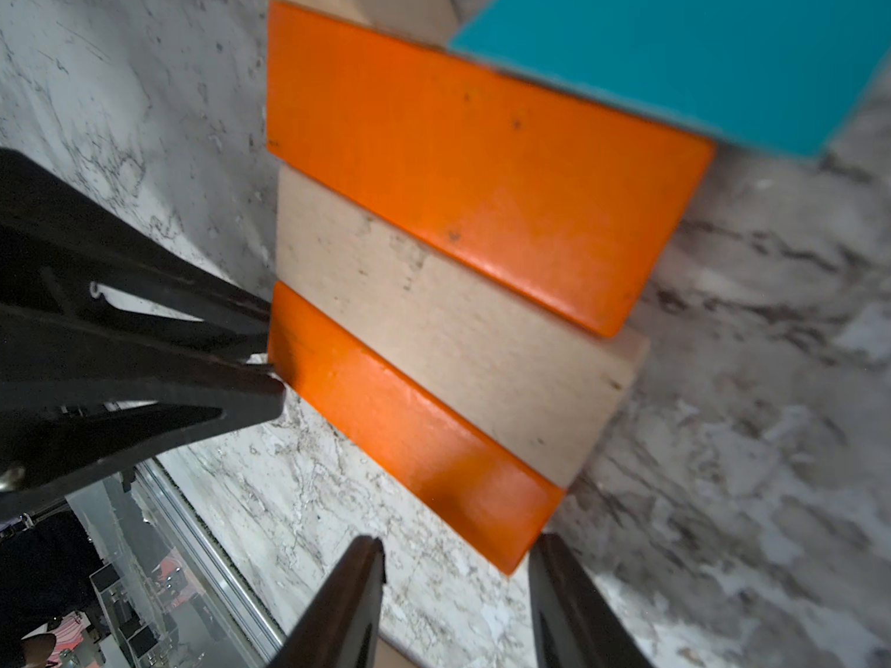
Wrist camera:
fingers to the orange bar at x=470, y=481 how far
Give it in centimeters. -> approx 2.9 cm
